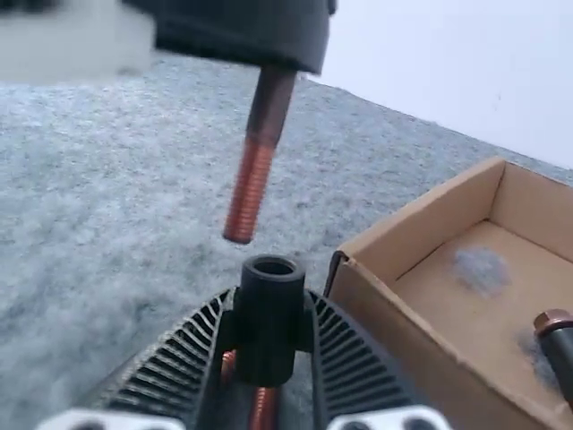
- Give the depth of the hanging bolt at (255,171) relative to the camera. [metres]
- Roughly 0.106 metres.
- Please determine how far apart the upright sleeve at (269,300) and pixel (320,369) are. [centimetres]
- The distance is about 2.7 centimetres.
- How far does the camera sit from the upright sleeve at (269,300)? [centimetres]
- It's about 10.9 centimetres away.
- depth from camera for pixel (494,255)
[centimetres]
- Maybe 21.6 centimetres.
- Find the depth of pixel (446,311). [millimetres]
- Close to 181 millimetres.
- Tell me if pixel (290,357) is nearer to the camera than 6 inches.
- yes
